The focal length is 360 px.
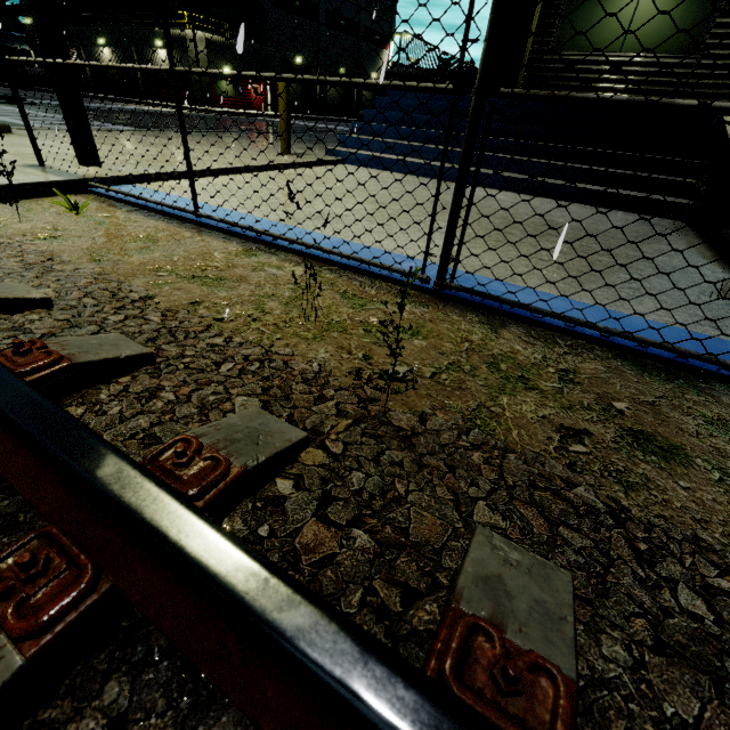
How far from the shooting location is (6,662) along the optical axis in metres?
0.56

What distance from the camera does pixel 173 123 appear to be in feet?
50.1

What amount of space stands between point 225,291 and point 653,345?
2397mm

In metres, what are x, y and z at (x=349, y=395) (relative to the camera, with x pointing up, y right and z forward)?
(-0.12, -0.06, 1.46)

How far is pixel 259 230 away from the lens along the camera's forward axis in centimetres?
296

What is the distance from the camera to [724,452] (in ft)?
4.65

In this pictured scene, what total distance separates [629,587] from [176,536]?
1038mm

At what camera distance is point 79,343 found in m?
1.32

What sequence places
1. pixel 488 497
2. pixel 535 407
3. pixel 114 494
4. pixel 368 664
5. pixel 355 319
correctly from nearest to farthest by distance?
1. pixel 368 664
2. pixel 114 494
3. pixel 488 497
4. pixel 535 407
5. pixel 355 319

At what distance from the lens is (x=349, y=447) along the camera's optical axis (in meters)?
1.20

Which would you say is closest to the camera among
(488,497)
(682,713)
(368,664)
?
(368,664)

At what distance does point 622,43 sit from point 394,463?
12080mm

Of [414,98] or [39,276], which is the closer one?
[39,276]

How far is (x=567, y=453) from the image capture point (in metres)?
1.34

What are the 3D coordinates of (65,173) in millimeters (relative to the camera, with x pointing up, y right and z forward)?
(2050, -3212, 3916)

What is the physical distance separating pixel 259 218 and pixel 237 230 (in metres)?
0.48

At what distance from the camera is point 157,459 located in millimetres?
867

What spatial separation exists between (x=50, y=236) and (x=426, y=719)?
361 centimetres

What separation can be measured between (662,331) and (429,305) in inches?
54.1

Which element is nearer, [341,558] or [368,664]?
[368,664]

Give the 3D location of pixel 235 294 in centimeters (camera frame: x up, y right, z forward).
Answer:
(42, -78, 219)

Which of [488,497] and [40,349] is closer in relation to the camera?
[488,497]

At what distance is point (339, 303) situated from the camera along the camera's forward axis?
2.20m
